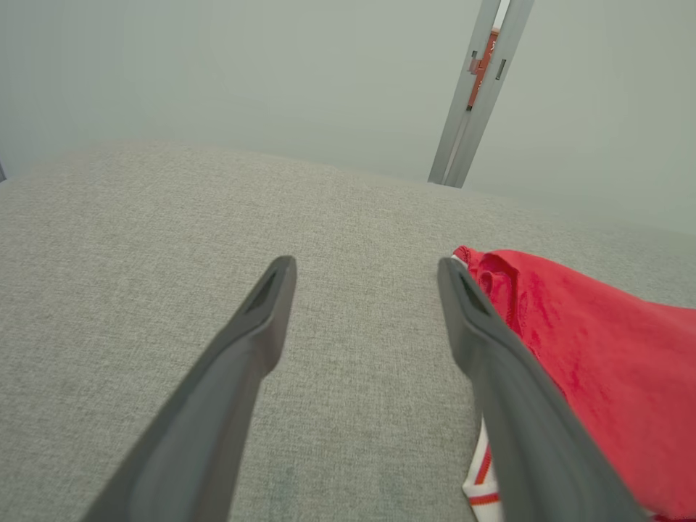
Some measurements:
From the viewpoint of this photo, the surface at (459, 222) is 35.5 centimetres away.
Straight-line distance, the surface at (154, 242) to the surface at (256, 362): 22.9 centimetres.
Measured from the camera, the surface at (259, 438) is 17.1 centimetres away.
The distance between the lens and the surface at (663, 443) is 17.1 centimetres.
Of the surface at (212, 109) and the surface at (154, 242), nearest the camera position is the surface at (154, 242).
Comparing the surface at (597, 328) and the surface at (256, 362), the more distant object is the surface at (597, 328).
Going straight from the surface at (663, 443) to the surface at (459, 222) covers 23.2 centimetres.
